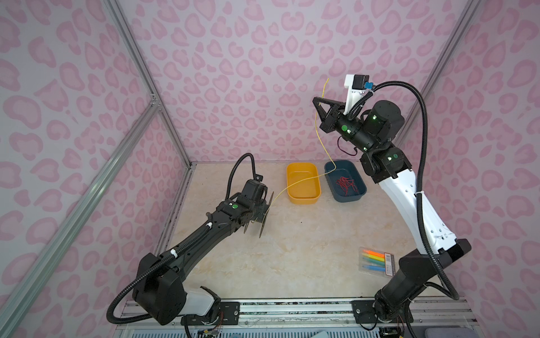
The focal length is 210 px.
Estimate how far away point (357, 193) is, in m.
1.081
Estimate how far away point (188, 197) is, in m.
1.087
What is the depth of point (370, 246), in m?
0.907
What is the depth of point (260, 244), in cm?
91.7
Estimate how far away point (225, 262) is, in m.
0.869
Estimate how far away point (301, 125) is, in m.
1.086
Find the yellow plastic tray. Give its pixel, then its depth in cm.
(303, 182), 78.2 cm
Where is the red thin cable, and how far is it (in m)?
(344, 182), 1.077 m
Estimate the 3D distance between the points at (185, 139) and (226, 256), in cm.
66.2
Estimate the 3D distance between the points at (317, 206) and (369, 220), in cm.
24.7
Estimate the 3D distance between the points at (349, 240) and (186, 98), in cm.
97.5
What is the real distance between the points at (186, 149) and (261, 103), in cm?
52.7
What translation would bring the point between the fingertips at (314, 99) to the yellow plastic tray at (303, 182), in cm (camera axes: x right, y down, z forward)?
-0.8, 23.3, 19.7
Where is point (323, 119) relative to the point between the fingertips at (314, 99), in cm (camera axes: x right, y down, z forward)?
2.0, 6.1, -1.8
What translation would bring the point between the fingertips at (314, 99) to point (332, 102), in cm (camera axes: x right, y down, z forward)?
3.7, 2.6, -4.9
